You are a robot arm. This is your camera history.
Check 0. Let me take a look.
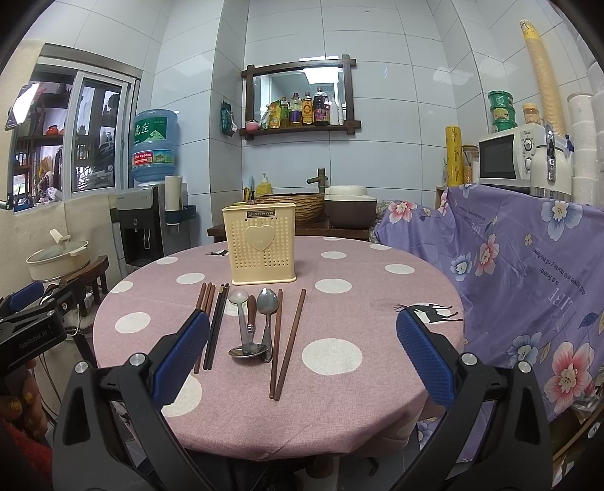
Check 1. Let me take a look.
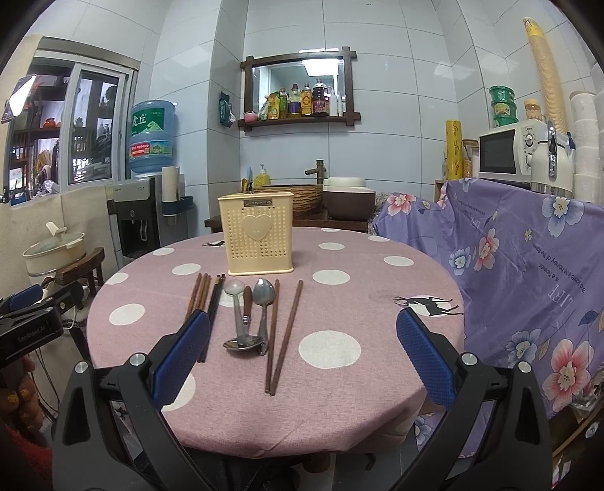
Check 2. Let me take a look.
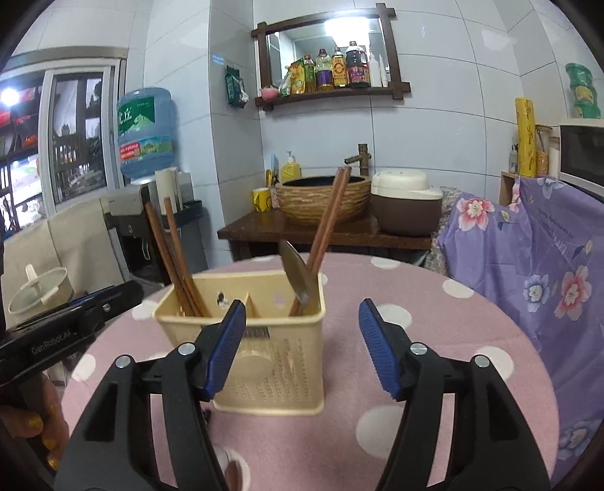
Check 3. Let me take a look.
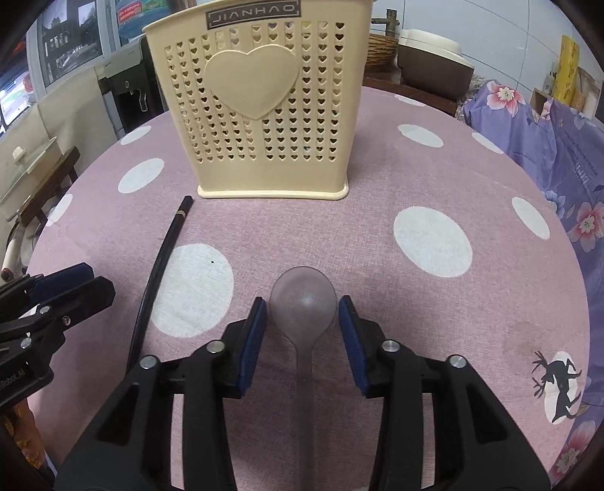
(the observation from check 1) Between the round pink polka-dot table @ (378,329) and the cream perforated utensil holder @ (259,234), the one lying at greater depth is the cream perforated utensil holder.
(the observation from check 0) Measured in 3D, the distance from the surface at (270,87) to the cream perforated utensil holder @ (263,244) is 1.376 metres.
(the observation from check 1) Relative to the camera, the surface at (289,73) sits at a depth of 1.227 metres.
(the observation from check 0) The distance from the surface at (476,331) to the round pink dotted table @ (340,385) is 0.705 metres.
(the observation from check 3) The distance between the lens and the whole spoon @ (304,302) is 0.118 metres.
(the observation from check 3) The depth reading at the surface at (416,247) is 0.153 metres.
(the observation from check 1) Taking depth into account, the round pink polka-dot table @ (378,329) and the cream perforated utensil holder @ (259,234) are 0.269 metres apart.
